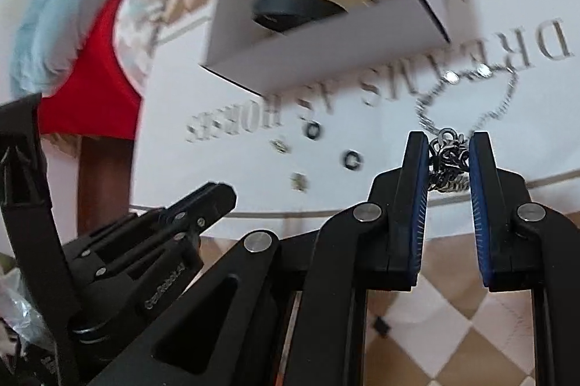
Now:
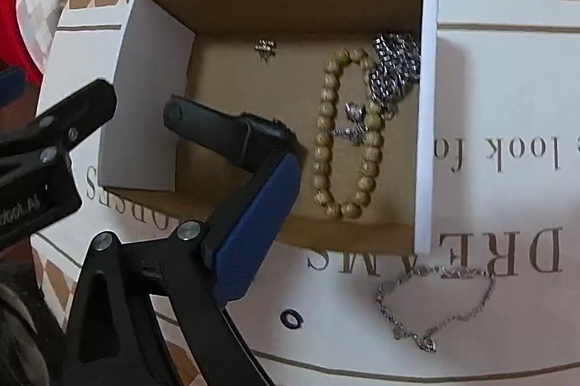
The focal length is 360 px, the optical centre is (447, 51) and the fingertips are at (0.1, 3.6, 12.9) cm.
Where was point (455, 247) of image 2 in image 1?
[474, 52]
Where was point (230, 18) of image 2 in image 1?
out of view
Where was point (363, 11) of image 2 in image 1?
out of view
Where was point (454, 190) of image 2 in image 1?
[465, 12]
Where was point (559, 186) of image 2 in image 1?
out of view
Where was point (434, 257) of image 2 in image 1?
[459, 63]
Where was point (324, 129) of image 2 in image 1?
out of view
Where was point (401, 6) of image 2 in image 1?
out of view
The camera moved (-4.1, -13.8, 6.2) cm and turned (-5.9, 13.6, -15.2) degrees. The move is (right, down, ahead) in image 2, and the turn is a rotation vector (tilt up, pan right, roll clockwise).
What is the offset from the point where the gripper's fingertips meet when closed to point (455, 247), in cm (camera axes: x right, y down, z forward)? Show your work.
In image 1: (474, 52)
Lens distortion: too large to triangulate
Depth by eye ≈ 18.2 cm
Right of the camera ≈ 0.4 cm
Down from the camera ≈ 11.1 cm
Offset = (right, down, depth) − fingertips = (0.4, 11.1, 18.2) − (0.1, 3.6, 12.9) = (0.3, 7.5, 5.3) cm
Between the fingers? no
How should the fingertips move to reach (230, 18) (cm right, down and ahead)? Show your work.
In image 1: out of view, so can't triangulate
Depth by eye ≈ 19.4 cm
Right of the camera ≈ -13.5 cm
Down from the camera ≈ -2.0 cm
Offset = (right, down, depth) − fingertips = (-13.5, -2.0, 19.4) − (0.1, 3.6, 12.9) = (-13.6, -5.6, 6.5) cm
Between the fingers? no
